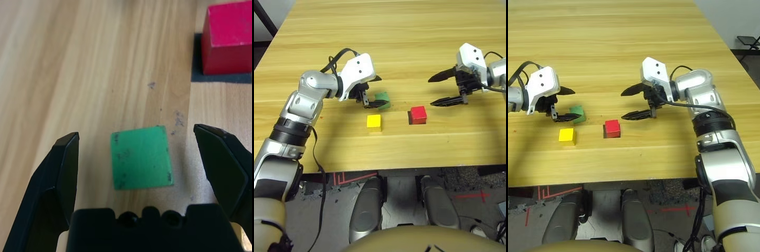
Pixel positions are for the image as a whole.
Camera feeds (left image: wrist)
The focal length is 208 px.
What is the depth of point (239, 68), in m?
0.17
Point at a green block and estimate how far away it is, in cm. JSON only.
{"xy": [140, 157], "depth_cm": 13.8}
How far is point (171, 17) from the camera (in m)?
0.21
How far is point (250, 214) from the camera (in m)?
0.08
